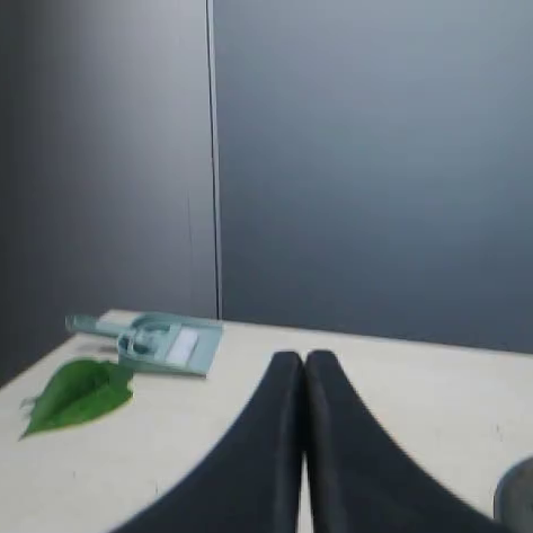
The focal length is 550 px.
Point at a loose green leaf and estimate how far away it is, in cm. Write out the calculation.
Location: (78, 396)
Endpoints: (68, 363), (81, 424)
Span in the image = √((81 - 68)² + (424 - 363)²) = 62 px
Physical span ≈ 6.4 cm
Depth = focal length × physical span / span in the image = 550 × 6.4 / 62 = 56.8 cm
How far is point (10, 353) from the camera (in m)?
1.297
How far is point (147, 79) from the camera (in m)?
1.014
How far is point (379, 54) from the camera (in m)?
0.910
